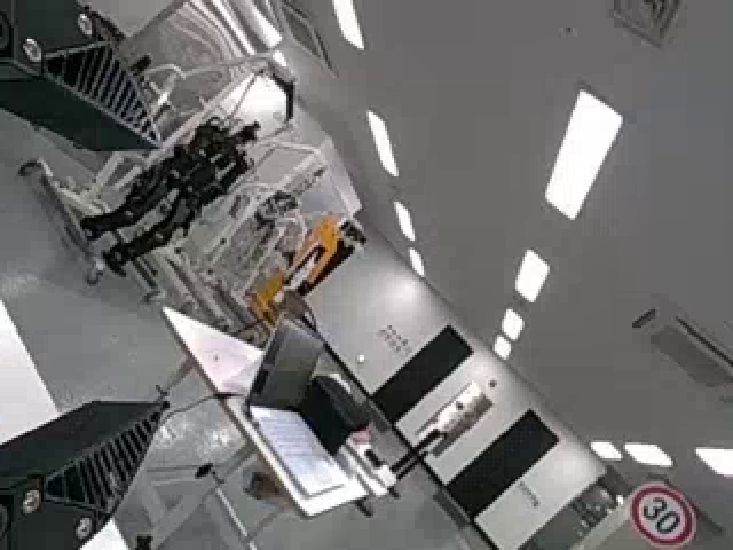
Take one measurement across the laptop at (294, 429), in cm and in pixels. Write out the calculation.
Physical size ≈ 37.8 cm
Edges: (276, 327), (307, 496)
Size in the image = √((307 - 276)² + (496 - 327)²) = 172 px
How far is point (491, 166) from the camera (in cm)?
412.2
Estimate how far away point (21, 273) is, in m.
2.39
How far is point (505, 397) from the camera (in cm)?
840.6
